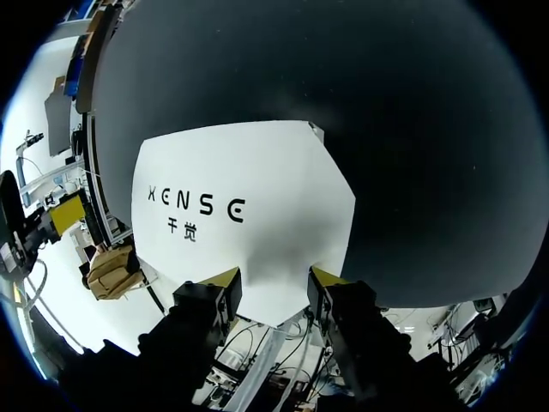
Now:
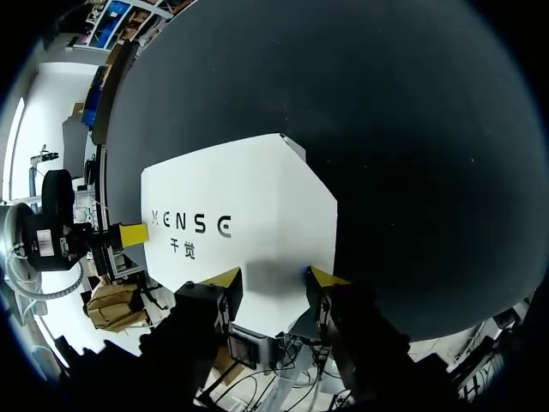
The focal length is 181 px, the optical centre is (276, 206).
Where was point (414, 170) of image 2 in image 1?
[422, 172]
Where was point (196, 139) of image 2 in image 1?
[198, 110]
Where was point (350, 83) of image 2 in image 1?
[375, 73]
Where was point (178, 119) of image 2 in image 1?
[176, 87]
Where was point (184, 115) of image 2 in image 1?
[182, 83]
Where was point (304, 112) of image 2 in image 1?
[323, 96]
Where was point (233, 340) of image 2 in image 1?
hidden
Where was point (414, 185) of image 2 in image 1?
[420, 186]
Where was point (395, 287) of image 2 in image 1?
[388, 268]
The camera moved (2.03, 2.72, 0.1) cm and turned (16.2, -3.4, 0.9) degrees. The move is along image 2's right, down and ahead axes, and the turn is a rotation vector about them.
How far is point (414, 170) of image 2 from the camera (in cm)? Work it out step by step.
In image 1: (422, 172)
Lens distortion: too large to triangulate
Estimated depth ≈ 10.1 cm
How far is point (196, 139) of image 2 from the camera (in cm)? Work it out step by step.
In image 1: (198, 110)
Lens distortion: too large to triangulate
Estimated depth ≈ 19.0 cm
